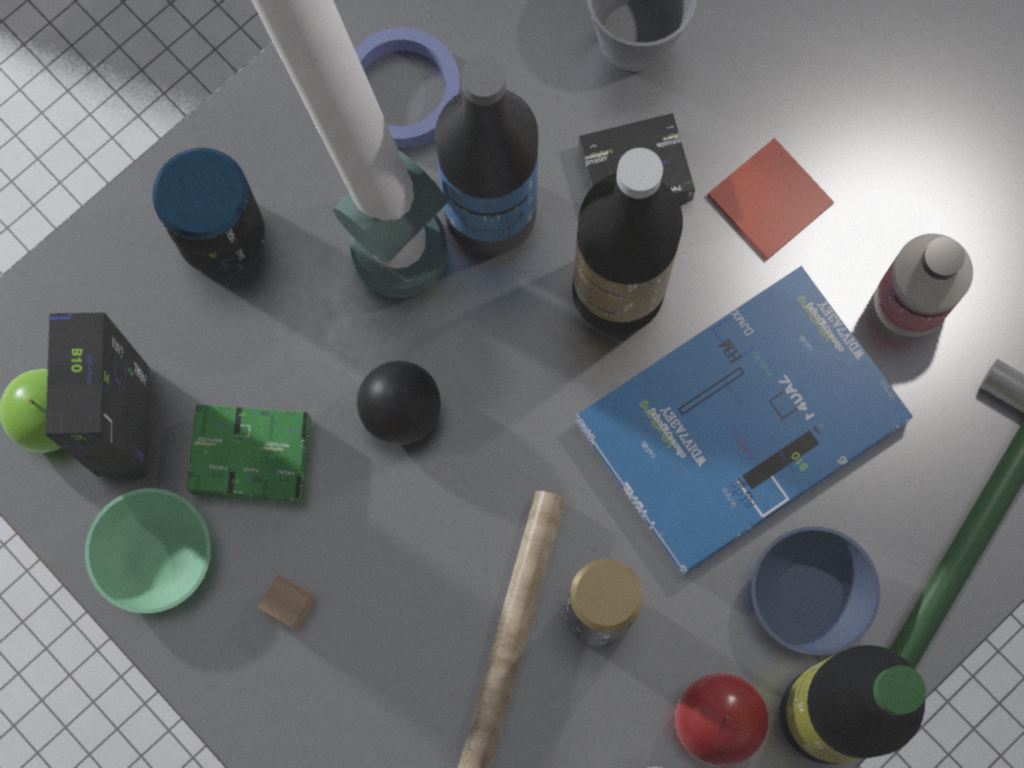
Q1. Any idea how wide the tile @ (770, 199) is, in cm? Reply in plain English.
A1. About 7 cm.

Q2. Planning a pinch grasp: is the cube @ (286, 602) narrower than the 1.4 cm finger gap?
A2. no

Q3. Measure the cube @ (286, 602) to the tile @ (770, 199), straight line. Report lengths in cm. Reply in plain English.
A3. About 51 cm.

